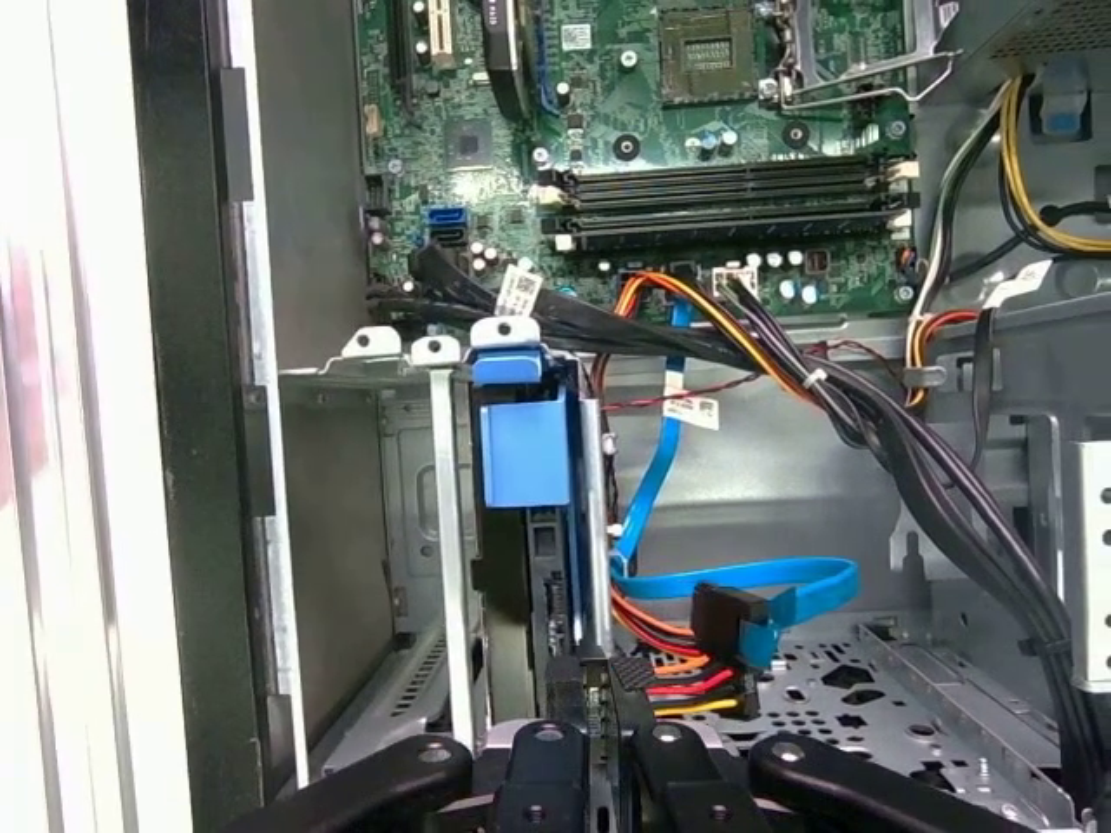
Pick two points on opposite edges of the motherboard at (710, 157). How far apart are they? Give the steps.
Physical span ≈ 24.1 cm
Edge pixels: (365, 157), (912, 157)
Apparent span = 912 - 365 = 547 px
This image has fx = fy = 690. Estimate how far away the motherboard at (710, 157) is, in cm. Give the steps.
Distance = focal length · physical span / apparent span = 690 · 24.1 / 547 = 30.4 cm
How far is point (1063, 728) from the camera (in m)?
0.189
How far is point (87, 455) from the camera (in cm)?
34.7
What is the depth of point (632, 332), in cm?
24.7
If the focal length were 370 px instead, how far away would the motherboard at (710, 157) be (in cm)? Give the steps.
Distance = focal length · physical span / apparent span = 370 · 24.1 / 547 = 16.3 cm
